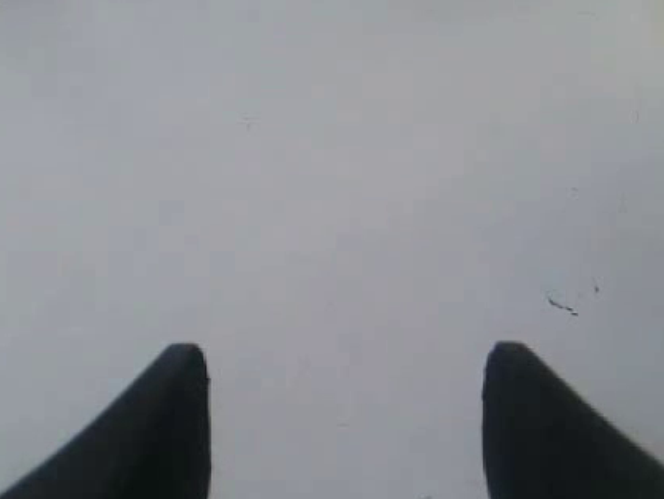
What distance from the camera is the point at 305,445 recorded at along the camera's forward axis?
0.284 metres

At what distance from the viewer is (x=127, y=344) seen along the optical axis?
13.72 inches

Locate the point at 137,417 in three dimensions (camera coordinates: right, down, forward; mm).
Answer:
(-23, 20, 95)

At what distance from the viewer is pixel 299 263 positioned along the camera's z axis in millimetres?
366

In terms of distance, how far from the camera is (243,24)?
629 millimetres

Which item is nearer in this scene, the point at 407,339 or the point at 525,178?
the point at 407,339

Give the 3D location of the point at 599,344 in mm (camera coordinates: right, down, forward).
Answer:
(98, 34, 291)

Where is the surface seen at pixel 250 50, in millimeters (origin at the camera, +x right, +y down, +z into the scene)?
(-62, -151, 584)

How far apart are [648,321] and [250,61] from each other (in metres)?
0.366

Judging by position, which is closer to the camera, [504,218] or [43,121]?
[504,218]

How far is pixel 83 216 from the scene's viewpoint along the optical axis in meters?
0.442

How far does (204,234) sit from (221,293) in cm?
5.2

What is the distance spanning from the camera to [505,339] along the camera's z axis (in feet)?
0.991

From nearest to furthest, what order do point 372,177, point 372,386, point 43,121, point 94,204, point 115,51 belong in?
point 372,386
point 372,177
point 94,204
point 43,121
point 115,51

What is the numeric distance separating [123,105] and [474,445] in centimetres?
38.3

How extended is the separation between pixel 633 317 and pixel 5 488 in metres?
0.242

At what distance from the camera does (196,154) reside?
0.471 metres

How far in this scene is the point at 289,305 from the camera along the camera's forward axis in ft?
1.128

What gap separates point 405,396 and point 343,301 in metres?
0.061

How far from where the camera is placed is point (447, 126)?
0.434 m

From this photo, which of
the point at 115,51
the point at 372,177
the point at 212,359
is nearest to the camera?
the point at 212,359

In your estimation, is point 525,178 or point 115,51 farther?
point 115,51

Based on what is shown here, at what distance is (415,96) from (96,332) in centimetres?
23.3
